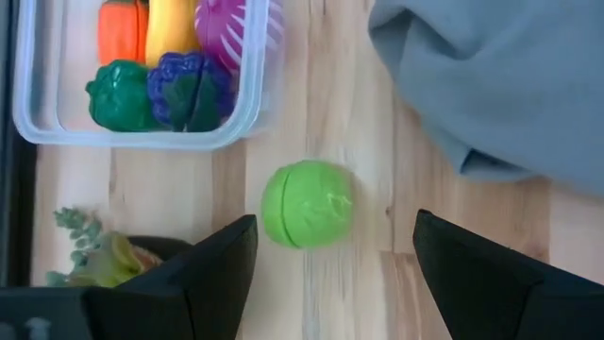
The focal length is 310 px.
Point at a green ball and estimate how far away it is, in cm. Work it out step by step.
Pixel: (307, 204)
Edge pixels: (260, 204), (353, 204)
Span in the image = 353 - 260 = 93 px
Actual span ≈ 5.0 cm
Depth = focal length × actual span / span in the image = 310 × 5.0 / 93 = 16.7 cm
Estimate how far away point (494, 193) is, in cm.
16.1
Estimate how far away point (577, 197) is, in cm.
14.9
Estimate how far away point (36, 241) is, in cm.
28.3
